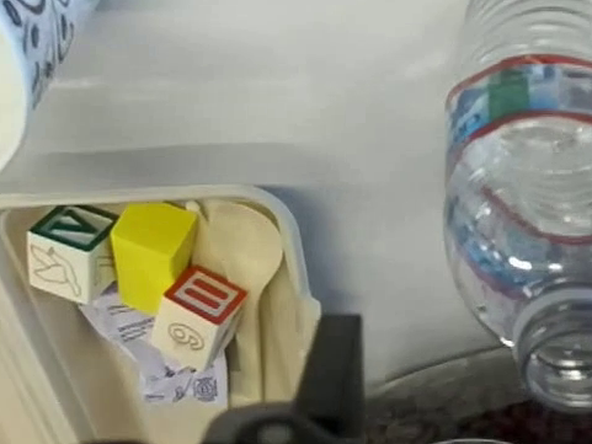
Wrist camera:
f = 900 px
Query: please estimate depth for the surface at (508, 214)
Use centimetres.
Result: 20.9 cm
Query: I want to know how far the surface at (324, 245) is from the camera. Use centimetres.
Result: 41.3 cm
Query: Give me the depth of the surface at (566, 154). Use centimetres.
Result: 20.8 cm
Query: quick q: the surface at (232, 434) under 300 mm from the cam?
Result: yep
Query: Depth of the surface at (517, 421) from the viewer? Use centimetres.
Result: 34.4 cm
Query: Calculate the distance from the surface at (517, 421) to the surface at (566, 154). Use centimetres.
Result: 16.7 cm
